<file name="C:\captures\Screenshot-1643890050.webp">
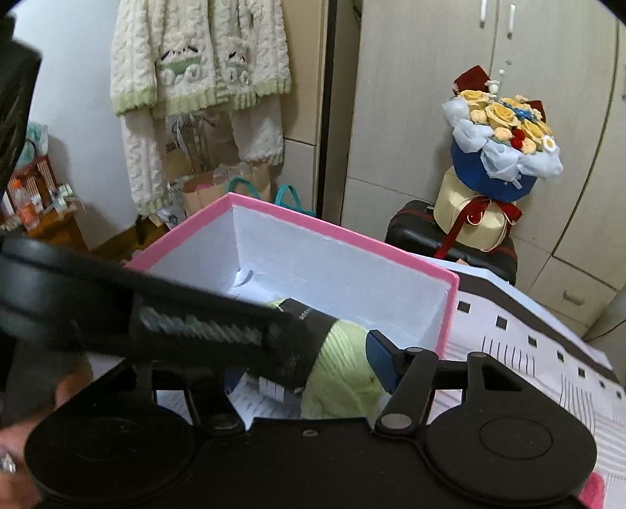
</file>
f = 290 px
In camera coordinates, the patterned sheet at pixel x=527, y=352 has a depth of 26.6cm.
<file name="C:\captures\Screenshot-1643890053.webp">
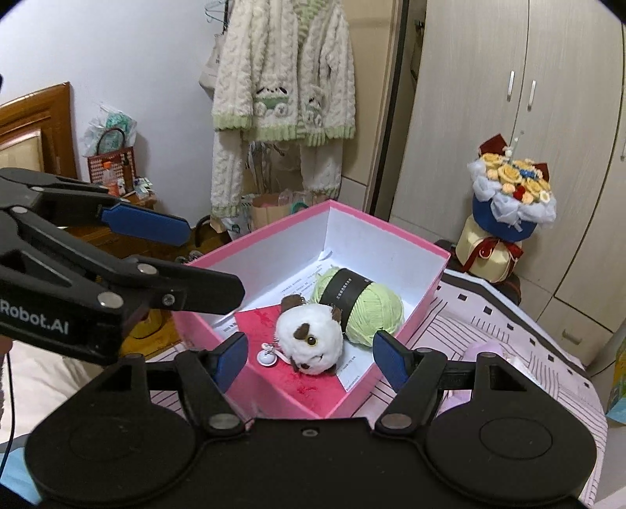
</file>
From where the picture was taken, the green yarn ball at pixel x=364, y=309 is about 32.5cm away.
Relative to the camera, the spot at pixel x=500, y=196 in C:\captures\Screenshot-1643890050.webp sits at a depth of 48.0cm.
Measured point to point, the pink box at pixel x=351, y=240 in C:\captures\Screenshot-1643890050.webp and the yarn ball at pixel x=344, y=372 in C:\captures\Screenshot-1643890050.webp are 9.7cm apart.
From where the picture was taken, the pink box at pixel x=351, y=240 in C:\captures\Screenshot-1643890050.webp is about 21.8cm away.
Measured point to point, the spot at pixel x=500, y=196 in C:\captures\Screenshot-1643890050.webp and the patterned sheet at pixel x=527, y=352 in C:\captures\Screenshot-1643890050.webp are 34.8cm apart.
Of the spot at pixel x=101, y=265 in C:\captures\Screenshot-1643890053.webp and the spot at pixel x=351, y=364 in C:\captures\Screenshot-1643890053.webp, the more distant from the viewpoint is the spot at pixel x=351, y=364 in C:\captures\Screenshot-1643890053.webp.
